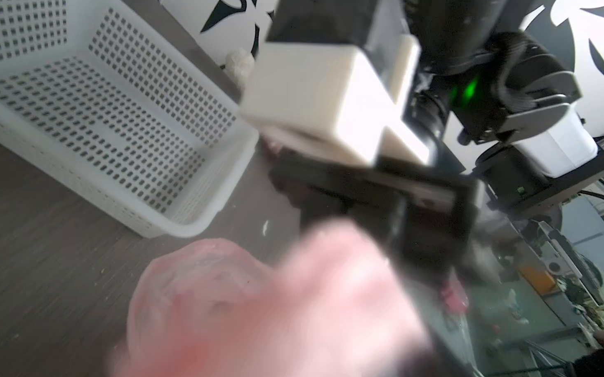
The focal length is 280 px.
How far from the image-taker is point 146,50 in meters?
0.449

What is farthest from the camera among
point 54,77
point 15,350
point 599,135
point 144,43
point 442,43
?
point 599,135

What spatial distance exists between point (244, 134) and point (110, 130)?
205 mm

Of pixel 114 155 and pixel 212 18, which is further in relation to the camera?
pixel 212 18

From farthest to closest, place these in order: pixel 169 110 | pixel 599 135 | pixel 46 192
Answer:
1. pixel 599 135
2. pixel 169 110
3. pixel 46 192

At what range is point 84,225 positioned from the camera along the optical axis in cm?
34.8

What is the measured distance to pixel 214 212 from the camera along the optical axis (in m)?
0.365

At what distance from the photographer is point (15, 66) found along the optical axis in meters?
0.369

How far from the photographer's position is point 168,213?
1.398 feet

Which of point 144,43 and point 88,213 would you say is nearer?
point 88,213

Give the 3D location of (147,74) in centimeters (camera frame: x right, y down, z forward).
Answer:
(-26.6, -18.6, 46.7)

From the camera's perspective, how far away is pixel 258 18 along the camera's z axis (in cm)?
69.0

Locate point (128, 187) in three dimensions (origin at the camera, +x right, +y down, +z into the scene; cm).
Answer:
(-24.9, -0.3, 40.4)

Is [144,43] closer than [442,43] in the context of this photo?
No

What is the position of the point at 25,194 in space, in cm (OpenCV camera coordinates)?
(-31.4, 0.5, 32.3)

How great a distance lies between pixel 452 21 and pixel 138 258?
0.409 m

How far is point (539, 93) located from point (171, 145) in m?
0.496

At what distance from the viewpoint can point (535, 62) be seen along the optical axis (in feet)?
0.546

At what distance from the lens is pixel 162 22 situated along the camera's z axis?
657 millimetres

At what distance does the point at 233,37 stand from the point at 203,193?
505 mm

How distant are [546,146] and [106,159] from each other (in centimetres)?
54.8

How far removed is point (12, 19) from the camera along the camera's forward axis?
0.337 m

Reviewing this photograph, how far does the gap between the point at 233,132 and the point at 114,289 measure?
0.286 m
